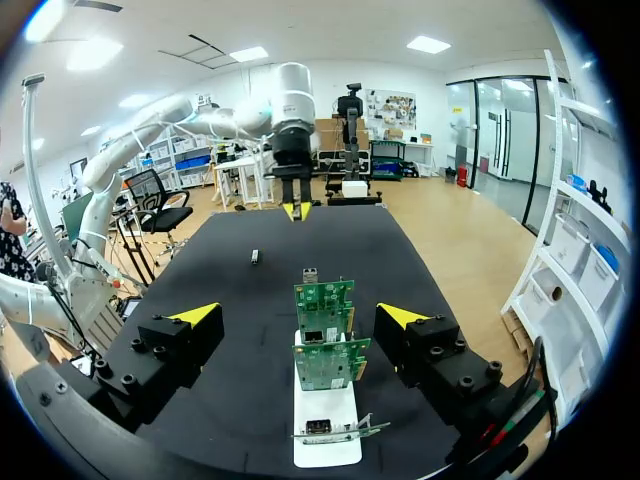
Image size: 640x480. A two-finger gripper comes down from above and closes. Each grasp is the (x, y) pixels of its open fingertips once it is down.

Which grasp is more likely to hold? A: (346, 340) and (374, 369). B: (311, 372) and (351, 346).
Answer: A

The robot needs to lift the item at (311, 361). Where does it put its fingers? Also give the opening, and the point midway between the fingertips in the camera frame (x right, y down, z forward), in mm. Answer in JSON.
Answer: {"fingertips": [[310, 338], [355, 381]], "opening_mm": 64, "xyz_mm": [23, 116, 168]}

